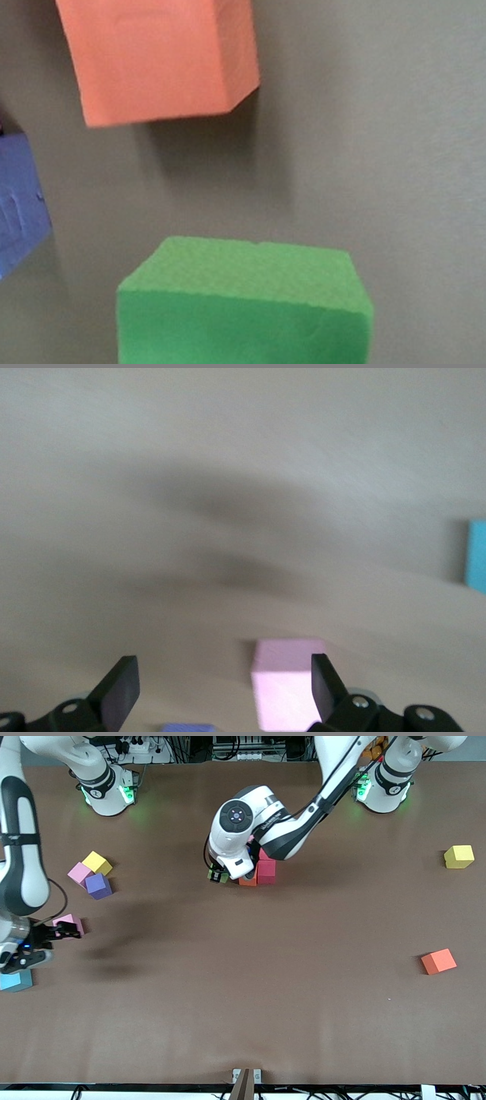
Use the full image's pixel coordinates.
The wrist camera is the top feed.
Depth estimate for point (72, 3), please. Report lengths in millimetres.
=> 201 millimetres
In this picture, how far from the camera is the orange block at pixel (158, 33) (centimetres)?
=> 19.8 centimetres
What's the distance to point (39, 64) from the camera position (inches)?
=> 10.9 inches
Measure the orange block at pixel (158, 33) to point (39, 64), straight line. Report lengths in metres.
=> 0.107 metres
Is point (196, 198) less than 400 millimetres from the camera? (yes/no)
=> yes
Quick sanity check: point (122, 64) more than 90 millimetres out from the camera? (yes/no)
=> yes
